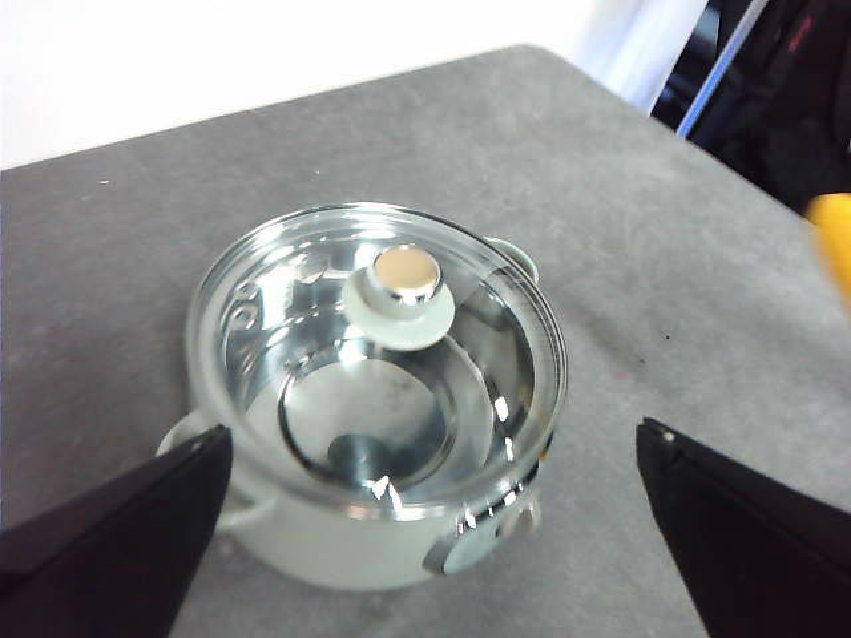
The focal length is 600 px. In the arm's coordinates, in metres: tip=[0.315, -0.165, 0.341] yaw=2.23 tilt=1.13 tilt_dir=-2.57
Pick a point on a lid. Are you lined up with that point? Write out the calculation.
Lid: at (379, 359)
Going straight down, the gripper lands: below the image
Offset right in the image: about 0.005 m
Offset up in the image: about 0.262 m
Image right, in the arm's axes = (cos(yaw), sin(yaw)) = (cos(2.23), sin(2.23)) = (-0.612, 0.790)
Image up, in the arm's axes = (-sin(yaw), cos(yaw)) = (-0.790, -0.612)
Move = offset right * image right + offset up * image up = 0.005 * (-0.612, 0.790) + 0.262 * (-0.790, -0.612) = (-0.210, -0.156) m
Target = tip + move = (0.315, -0.165) + (-0.210, -0.156) = (0.105, -0.321) m
Distance to move = sqrt((-0.210)^2 + (-0.156)^2) = 0.262 m
Lined up (within 0.02 m)? 0.262 >= 0.02, so no
